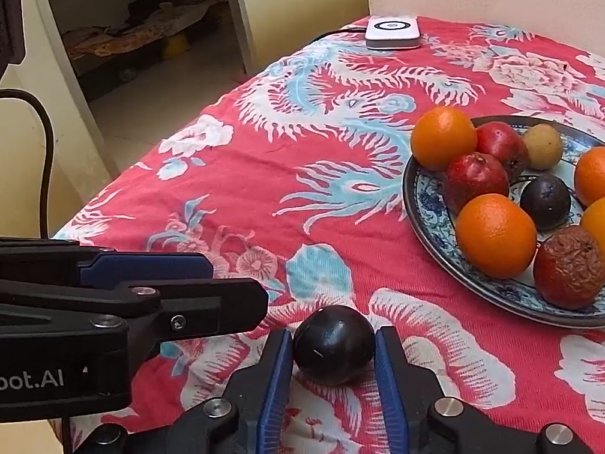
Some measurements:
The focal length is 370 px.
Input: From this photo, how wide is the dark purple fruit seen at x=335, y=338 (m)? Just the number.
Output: 0.028
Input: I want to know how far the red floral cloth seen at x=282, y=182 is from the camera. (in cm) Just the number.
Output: 21.2
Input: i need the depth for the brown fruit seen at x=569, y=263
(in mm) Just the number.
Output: 113
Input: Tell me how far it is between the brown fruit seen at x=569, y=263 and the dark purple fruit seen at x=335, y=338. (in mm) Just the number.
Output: 87
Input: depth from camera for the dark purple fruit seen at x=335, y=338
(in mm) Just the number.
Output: 115
